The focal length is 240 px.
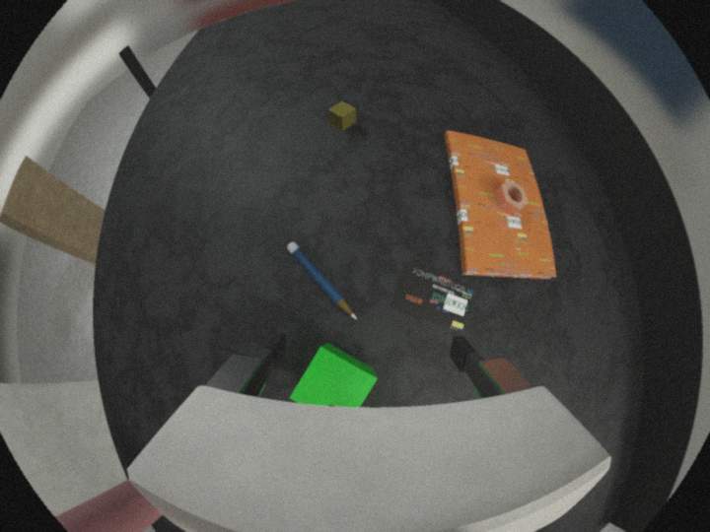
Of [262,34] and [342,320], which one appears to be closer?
[342,320]

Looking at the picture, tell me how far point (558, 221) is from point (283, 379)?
1.451 ft

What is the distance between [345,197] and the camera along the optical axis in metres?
0.285

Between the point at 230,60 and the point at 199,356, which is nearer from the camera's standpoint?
the point at 199,356

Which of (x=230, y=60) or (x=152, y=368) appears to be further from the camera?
(x=230, y=60)

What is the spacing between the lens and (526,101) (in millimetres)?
361

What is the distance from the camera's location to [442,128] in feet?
1.050

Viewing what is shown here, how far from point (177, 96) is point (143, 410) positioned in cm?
64.0

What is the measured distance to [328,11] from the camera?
48.1 centimetres

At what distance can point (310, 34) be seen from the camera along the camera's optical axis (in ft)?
1.371

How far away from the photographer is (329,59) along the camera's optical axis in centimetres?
37.5

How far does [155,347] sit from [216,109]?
0.415m

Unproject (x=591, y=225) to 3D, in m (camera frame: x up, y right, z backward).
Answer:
(0.073, 0.422, -0.285)

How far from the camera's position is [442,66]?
0.376 meters

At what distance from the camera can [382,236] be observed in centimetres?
27.3

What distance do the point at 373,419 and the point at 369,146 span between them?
32.2 cm

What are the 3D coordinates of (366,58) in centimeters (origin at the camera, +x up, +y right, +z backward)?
(43.0, 2.3, -37.6)
